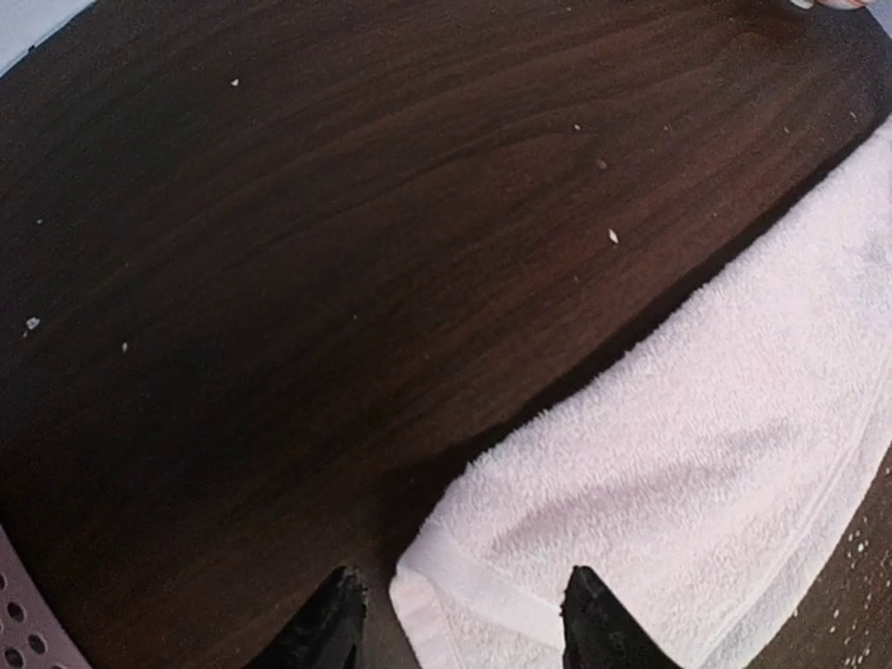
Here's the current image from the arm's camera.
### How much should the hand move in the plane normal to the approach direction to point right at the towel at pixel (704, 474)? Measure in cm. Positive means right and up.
[+10.0, -3.1]

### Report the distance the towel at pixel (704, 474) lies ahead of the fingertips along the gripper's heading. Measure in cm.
7.2

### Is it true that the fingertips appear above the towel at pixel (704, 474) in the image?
no

